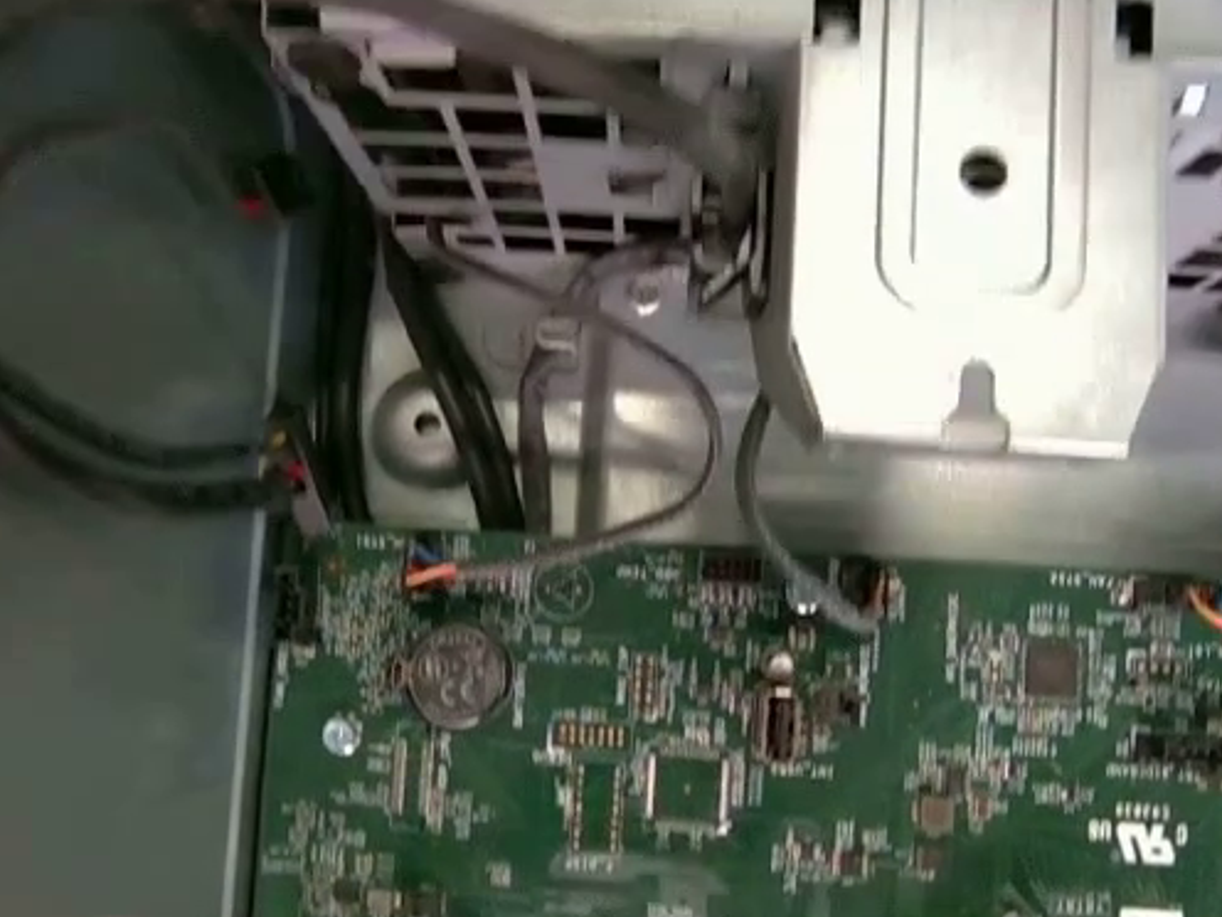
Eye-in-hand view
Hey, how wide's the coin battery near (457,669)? 21 millimetres
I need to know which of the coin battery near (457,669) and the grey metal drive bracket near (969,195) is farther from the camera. the coin battery
